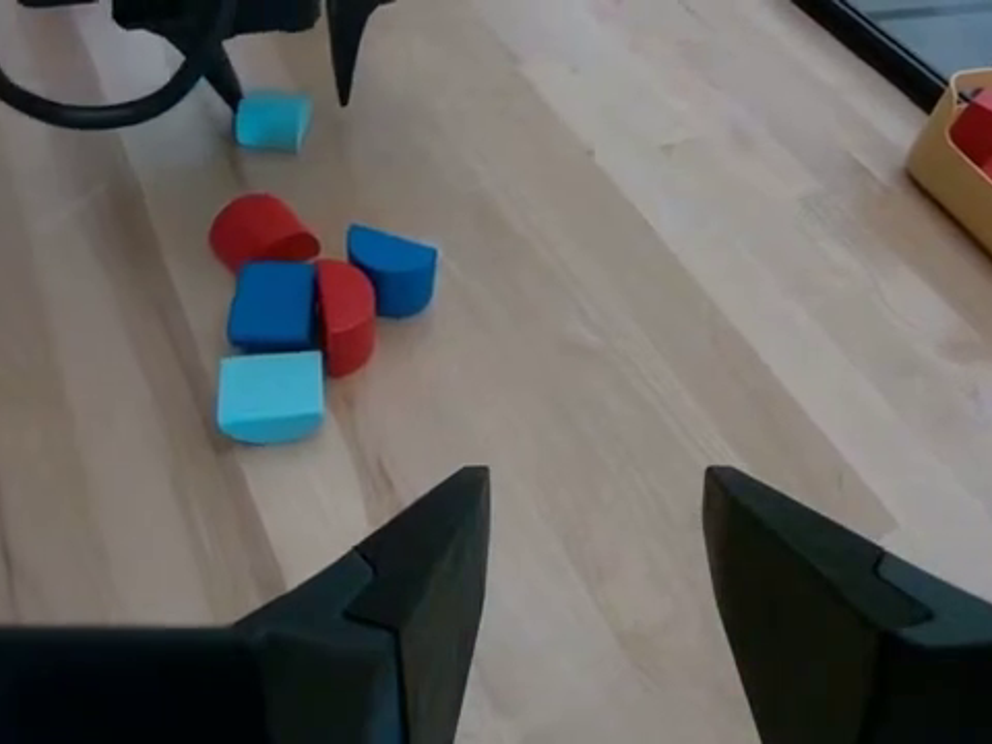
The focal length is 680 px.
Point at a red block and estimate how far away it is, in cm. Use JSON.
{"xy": [261, 234], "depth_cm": 28.3}
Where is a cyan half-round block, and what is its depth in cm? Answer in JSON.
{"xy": [273, 114], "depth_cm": 33.7}
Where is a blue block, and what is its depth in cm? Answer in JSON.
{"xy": [397, 261], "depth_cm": 27.7}
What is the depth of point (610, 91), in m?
0.437
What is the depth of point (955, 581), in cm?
27.9
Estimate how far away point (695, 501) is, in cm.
27.6
